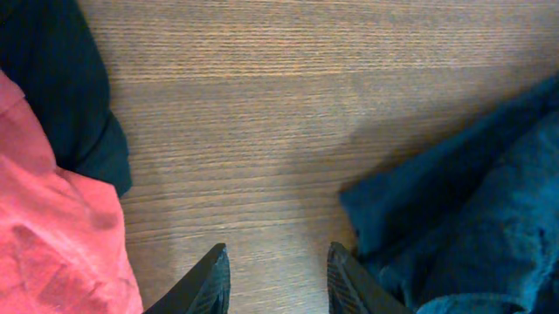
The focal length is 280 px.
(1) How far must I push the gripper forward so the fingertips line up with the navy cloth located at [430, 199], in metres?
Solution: 0.106 metres
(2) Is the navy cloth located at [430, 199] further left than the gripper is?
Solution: No
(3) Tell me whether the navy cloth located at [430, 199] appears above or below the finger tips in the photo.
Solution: Above
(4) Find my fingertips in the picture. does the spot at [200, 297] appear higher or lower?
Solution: Lower
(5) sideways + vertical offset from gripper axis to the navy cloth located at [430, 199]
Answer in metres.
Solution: Right 0.113 metres; down 0.049 metres
